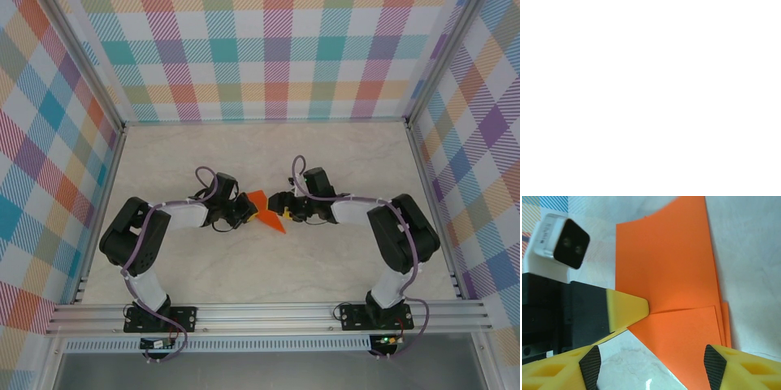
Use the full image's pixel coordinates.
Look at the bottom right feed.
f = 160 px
In the real scene, the plane at pixel <663, 273> and pixel <635, 330> are separated by 6.3 cm, point to point.
From the look of it, the plane at pixel <663, 273> is 14.8 cm from the camera.
The offset in depth of pixel <538, 204> relative to pixel <723, 249> is 40.5 cm.
The camera's distance to pixel <670, 307> comes out to 14.1 cm.
Relative to the camera, pixel <635, 330> sits at a depth of 15.9 cm.
The Euclidean distance from pixel <723, 249> to pixel <728, 311> measures 4.5 cm.
